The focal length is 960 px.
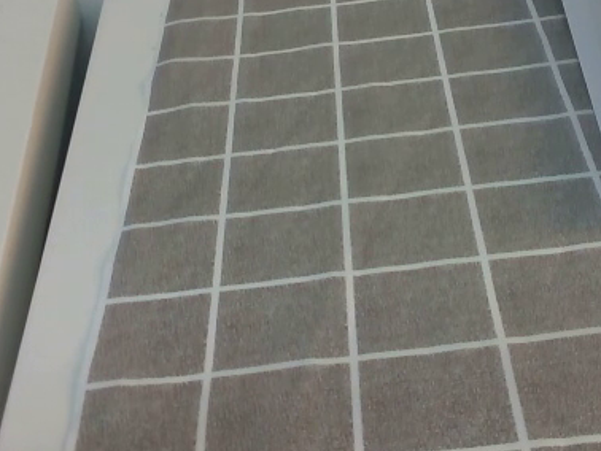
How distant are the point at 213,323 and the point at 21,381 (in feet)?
0.240

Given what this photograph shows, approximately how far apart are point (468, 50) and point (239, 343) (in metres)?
0.203

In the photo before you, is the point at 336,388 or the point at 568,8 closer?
the point at 336,388

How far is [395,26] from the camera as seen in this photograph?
49.9 centimetres

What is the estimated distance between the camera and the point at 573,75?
0.442 metres

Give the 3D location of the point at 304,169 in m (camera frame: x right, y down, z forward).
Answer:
(0.002, -0.025, 0.426)

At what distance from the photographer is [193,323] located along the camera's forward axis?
0.371 meters

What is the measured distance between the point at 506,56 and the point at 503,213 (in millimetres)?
112

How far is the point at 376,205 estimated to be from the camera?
0.401 metres

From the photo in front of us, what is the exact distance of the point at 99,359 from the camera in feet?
1.201

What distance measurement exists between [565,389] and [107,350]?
6.63 inches

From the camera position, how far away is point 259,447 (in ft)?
1.068

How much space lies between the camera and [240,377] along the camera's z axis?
34.8 centimetres

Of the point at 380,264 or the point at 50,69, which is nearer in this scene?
the point at 380,264

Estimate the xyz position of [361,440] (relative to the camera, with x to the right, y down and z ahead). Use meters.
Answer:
(0.020, 0.071, 0.320)

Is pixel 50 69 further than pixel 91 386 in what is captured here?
Yes

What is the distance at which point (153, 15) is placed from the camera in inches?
21.59

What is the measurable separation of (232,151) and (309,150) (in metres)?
0.036

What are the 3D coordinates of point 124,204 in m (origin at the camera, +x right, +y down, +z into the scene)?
(-0.077, -0.010, 0.430)

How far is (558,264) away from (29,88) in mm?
301

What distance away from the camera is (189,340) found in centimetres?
36.5
